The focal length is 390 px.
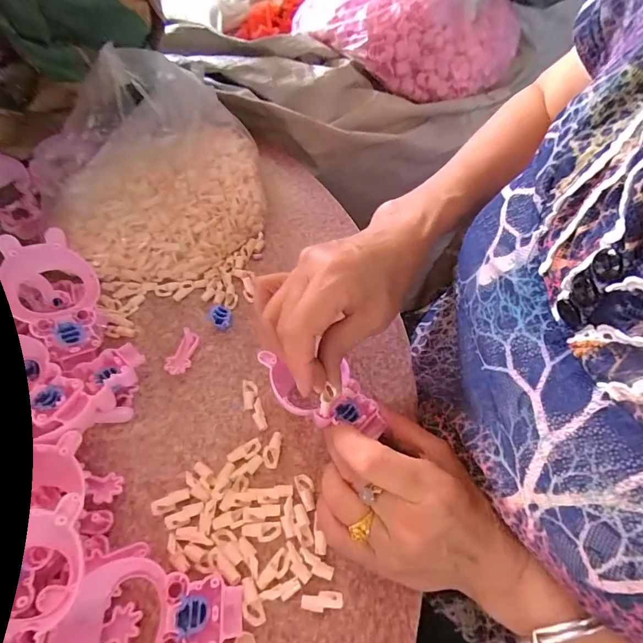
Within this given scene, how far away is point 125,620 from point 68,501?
0.08m

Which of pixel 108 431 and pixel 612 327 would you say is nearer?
pixel 612 327

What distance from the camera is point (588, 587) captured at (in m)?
0.17

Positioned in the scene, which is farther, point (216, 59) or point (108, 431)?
point (216, 59)

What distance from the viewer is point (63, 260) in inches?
11.91

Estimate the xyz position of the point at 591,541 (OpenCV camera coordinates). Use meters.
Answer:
(0.109, 0.089, 0.160)

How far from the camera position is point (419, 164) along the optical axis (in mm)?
542

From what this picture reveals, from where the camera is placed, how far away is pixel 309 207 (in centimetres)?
44.6

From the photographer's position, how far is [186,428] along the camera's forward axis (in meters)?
0.29

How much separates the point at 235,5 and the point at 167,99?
38.8 cm

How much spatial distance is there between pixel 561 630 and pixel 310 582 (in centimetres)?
14.0

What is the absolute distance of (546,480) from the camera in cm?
17.8

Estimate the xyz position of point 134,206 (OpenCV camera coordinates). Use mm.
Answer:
(-176, -108, 371)

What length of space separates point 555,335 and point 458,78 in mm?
465

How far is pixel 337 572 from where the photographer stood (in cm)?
24.5

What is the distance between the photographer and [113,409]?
28.7 centimetres

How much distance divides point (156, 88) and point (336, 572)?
41.9cm

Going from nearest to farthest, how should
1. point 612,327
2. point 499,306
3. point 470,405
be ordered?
point 612,327, point 499,306, point 470,405

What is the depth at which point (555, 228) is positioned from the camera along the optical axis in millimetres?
175

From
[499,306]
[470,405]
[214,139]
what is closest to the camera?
[499,306]

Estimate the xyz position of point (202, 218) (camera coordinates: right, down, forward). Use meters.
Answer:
(-0.116, -0.100, 0.385)

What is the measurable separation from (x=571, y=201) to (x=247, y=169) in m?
0.33

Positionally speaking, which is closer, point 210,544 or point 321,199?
point 210,544
